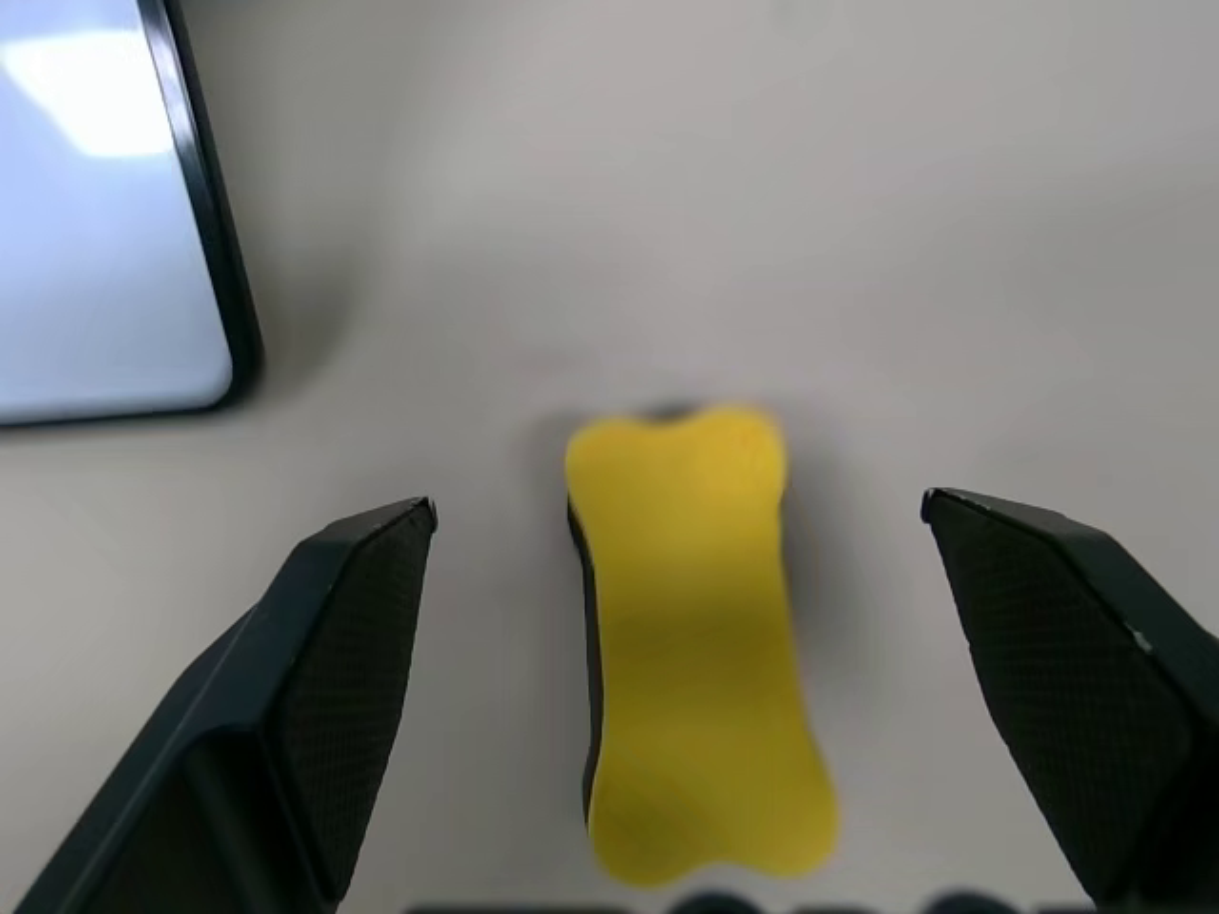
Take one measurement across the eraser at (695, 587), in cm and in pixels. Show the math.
Physical size ≈ 7.3 cm
Edge pixels: (683, 418), (715, 863)
Size in the image = √((715 − 683)² + (863 − 418)²) = 446 px
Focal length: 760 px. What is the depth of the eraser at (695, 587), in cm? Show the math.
Depth = focal length × physical size / size in the image = 760 × 7.3 / 446 = 12.4 cm
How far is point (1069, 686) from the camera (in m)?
0.072
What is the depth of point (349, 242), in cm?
14.6
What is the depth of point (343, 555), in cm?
7.5
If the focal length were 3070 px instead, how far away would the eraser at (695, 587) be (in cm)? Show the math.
Depth = focal length × physical size / size in the image = 3070 × 7.3 / 446 = 50.2 cm
